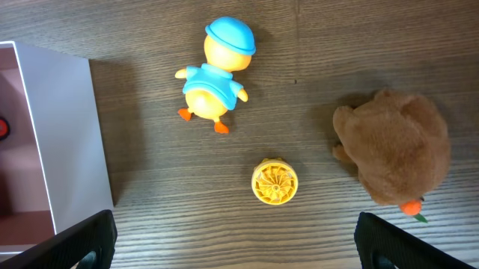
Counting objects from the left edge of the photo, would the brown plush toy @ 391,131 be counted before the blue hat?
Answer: no
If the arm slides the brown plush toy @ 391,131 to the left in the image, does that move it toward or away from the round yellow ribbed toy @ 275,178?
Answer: toward
